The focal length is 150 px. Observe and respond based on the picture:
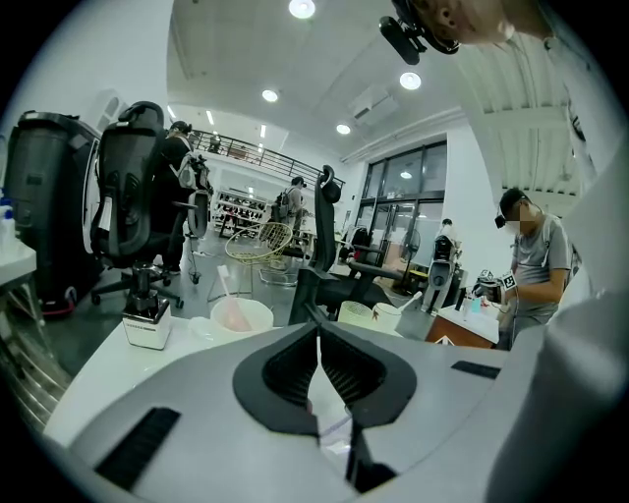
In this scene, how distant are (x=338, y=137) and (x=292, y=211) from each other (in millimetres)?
5034

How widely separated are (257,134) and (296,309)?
6561 millimetres

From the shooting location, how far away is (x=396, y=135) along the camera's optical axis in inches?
146.71

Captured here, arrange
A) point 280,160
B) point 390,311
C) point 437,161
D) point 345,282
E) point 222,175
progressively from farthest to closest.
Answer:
point 280,160 > point 222,175 > point 437,161 > point 345,282 > point 390,311

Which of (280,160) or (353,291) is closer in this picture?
(353,291)

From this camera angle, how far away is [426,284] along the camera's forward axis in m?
2.659

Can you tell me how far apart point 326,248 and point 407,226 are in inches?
165.00

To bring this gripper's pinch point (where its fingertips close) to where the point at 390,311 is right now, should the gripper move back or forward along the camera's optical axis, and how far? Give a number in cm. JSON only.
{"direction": "forward", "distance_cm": 24.5}

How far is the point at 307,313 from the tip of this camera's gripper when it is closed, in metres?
0.152

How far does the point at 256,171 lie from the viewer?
15.176 ft

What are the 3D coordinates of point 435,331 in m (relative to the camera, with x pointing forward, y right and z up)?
(0.698, 0.742, -0.506)

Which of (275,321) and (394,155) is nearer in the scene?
(275,321)

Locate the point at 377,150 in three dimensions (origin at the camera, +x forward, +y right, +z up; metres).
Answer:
(4.665, 2.304, 3.674)

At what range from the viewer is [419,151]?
3.698m

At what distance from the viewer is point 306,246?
6.505 ft

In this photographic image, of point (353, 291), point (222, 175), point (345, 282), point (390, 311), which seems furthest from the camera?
point (222, 175)

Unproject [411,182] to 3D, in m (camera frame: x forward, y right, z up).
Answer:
(3.913, 2.970, 2.103)

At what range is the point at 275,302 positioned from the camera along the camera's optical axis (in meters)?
1.337

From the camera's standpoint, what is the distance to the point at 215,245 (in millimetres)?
2772

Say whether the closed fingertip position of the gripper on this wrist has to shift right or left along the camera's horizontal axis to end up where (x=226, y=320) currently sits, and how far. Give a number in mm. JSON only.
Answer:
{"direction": "left", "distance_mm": 151}

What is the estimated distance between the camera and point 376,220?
4.903 meters

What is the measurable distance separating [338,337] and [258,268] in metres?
2.270

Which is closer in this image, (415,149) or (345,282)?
(345,282)

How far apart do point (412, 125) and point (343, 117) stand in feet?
7.686

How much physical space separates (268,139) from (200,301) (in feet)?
20.019

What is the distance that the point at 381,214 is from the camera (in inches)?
187.85

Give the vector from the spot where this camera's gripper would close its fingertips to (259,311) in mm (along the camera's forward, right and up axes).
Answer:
(139, -109, -60)
